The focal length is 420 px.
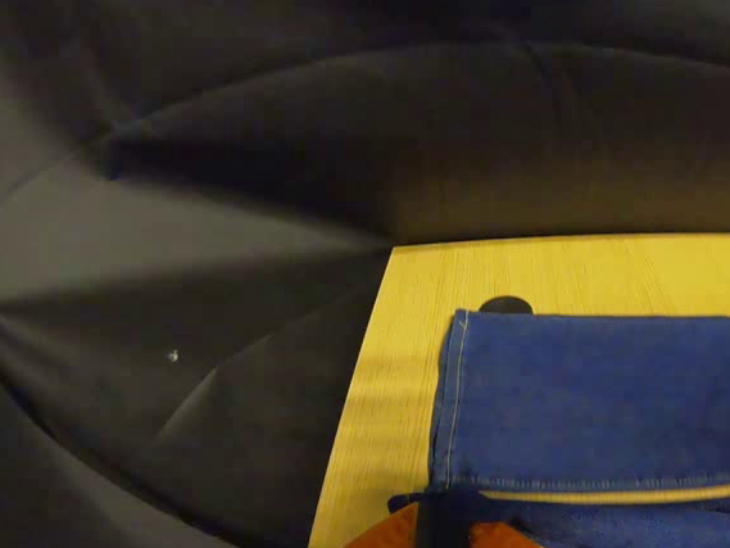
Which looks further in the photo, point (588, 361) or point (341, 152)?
point (341, 152)

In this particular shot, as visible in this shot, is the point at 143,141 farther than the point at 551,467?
Yes

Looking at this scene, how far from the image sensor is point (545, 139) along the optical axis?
0.311m

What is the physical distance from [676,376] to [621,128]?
239 millimetres

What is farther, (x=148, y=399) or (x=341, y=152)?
(x=148, y=399)

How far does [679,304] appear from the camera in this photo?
303 millimetres

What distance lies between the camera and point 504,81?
0.878 feet

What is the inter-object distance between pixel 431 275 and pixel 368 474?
0.838 feet

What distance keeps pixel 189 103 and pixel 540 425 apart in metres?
0.409

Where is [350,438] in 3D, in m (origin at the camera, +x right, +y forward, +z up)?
(-0.015, 0.298, -0.144)

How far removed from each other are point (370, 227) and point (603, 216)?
0.861 ft

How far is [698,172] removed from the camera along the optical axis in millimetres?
289

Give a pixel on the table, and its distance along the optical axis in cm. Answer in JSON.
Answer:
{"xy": [654, 270], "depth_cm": 34.9}

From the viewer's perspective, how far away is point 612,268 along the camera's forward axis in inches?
14.63

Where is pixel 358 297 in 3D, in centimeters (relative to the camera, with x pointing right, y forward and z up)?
(-0.9, 52.5, -3.3)

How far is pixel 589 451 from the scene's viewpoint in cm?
22.0

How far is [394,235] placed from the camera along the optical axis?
48.0 centimetres

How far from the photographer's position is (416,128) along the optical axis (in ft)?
1.066
